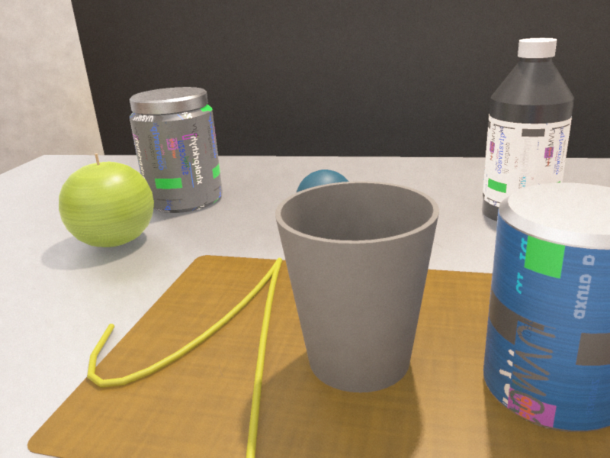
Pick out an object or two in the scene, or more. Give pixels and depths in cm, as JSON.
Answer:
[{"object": "jar", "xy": [177, 147], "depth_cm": 54.8}, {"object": "bottle", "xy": [527, 126], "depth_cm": 46.5}, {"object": "cup", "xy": [358, 278], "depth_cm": 26.6}]

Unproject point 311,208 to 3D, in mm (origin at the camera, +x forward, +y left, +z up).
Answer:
(329, -4, 12)

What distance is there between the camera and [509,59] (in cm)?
80.1

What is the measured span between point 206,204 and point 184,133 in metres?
0.082

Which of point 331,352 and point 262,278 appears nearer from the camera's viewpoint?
point 331,352

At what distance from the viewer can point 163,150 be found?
1.798ft

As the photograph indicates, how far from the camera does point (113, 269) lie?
1.537 ft

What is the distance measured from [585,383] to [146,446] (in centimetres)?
22.0

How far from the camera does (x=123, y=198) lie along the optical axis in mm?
474

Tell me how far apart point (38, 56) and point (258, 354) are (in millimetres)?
2584

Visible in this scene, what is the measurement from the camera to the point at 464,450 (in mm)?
266

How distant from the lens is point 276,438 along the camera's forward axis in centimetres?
28.0

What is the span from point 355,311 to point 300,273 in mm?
35

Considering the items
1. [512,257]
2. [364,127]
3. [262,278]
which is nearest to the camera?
[512,257]

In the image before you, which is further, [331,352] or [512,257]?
[331,352]

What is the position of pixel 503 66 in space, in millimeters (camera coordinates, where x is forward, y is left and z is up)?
(807, -297, 242)

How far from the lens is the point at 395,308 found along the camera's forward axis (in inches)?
11.06

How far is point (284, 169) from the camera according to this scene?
703mm
